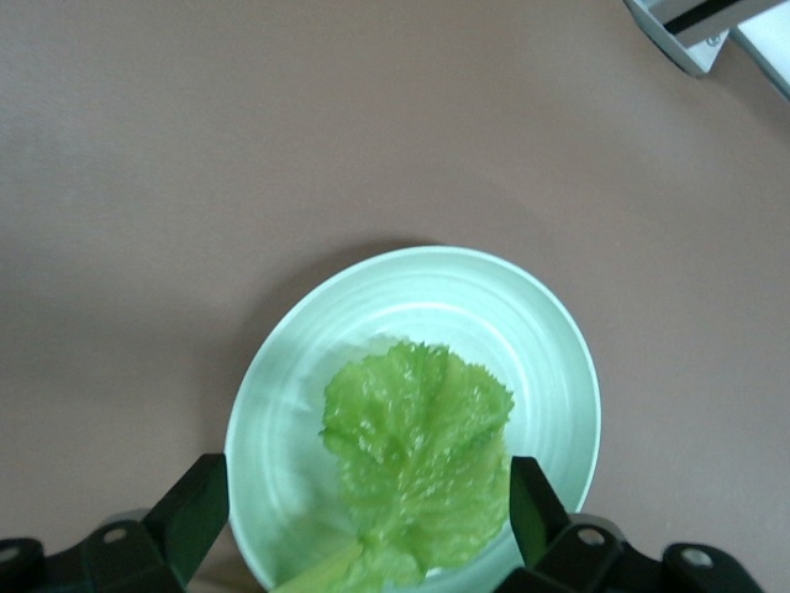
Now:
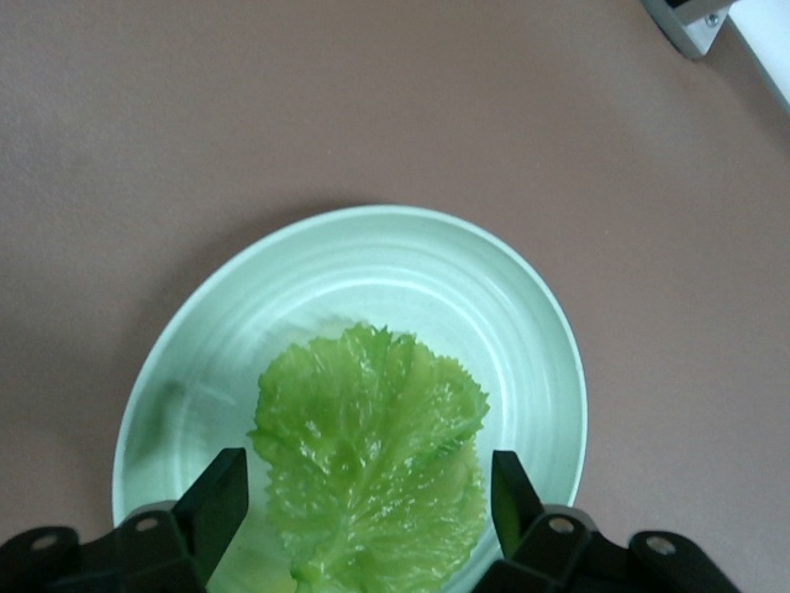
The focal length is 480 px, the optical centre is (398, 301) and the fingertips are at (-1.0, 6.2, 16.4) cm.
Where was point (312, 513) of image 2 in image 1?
[371, 493]
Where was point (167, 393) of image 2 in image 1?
[257, 404]
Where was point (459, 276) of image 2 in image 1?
[485, 295]
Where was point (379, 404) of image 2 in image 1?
[421, 405]
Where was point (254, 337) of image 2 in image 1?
[319, 356]
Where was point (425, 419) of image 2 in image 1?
[458, 416]
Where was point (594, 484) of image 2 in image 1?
[612, 465]
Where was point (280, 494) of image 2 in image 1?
[346, 480]
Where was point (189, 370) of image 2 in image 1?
[272, 385]
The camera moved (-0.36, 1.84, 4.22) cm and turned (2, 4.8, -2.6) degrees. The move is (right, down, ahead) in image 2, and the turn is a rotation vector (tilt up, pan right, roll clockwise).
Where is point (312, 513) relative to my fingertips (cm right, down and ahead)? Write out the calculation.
Match in image 1: (371, 493)
Lens distortion: small
Corrected for the turn = (371, 493) rotated by (-2, -4.8, 2.6) degrees = (320, 512)
Disparity in x = 320 - 312 = 8 px, too small to triangulate
Depth by eye ≈ 17.9 cm
Right of the camera = (x - centre x) * depth / focal length = (312 - 398) * 17.9 / 480 = -3.2 cm
Down from the camera = (y - centre y) * depth / focal length = (513 - 301) * 17.9 / 480 = 7.9 cm
Offset = (right, down, depth) - fingertips = (-3.2, 7.9, 17.9) - (-1.0, 6.2, 16.4) = (-2.2, 1.7, 1.5) cm
If I closed now, would that point be between the fingertips? maybe
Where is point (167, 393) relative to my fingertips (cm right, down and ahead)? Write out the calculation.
Match in image 1: (257, 404)
Lens distortion: small
Corrected for the turn = (257, 404) rotated by (-2, -4.8, 2.6) degrees = (206, 417)
Disparity in x = 206 - 167 = 39 px
Pixels from centre = 206 - 398 = -192 px
Depth = (focal length * move right - pixels from centre * move ahead) / disparity = (480 * (-0.36) - (-192) * 4.22) / 39 = (-172.8 - (-810.24)) / 39 = 637.44 / 39 = 16.3 cm
Right of the camera = (x - centre x) * depth / focal length = (167 - 398) * 16.3 / 480 = -7.8 cm
Down from the camera = (y - centre y) * depth / focal length = (393 - 301) * 16.3 / 480 = 3.1 cm
Offset = (right, down, depth) - fingertips = (-7.8, 3.1, 16.3) - (-1.0, 6.2, 16.4) = (-6.8, -3.1, -0.1) cm
If I closed now, would that point be between the fingertips? no
